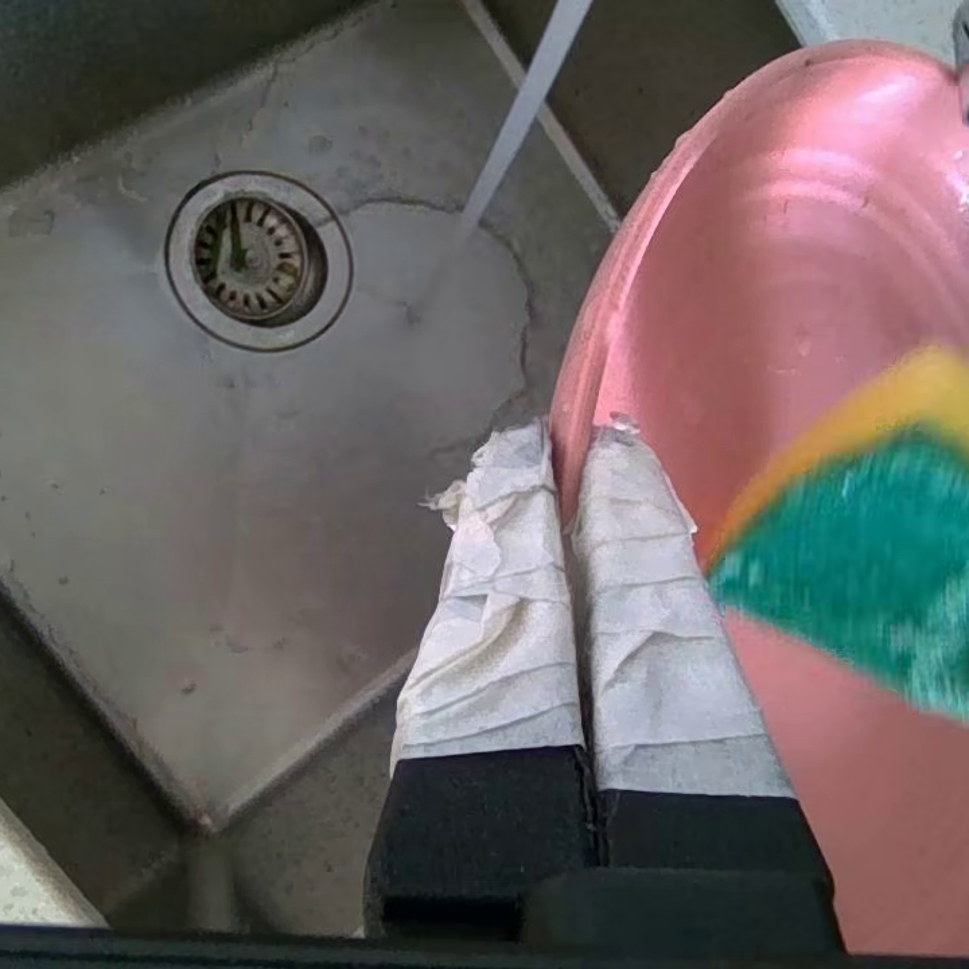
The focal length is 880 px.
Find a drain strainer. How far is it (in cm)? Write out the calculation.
Location: (260, 260)
Edge pixels: (167, 261), (350, 261)
Apparent span = 350 - 167 = 183 px
Physical span: about 11.7 cm
Depth = focal length * physical span / apparent span = 880 * 11.7 / 183 = 56.3 cm
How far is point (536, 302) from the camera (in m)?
0.624
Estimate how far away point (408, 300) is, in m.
0.596
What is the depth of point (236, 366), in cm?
55.7
